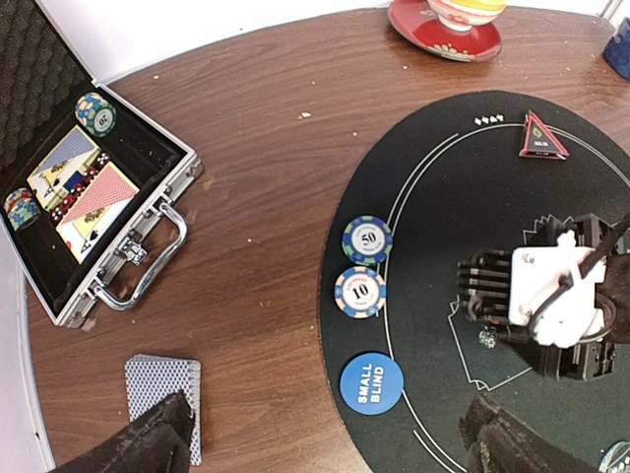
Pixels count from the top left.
The range from the camera to pixel x=470, y=160 is 299 mm.
Between pixel x=590, y=153 and pixel x=199, y=391, the one lying at greater depth is pixel x=590, y=153.
Compared with pixel x=335, y=287, pixel x=468, y=157 is farther from the lens by 47 mm.
Looking through the camera, pixel x=142, y=363 is about 231 mm away.
Between pixel x=590, y=153 and pixel x=468, y=157, the distance is 185 mm.
From where the picture was taken, pixel x=436, y=381 is about 238 mm away.
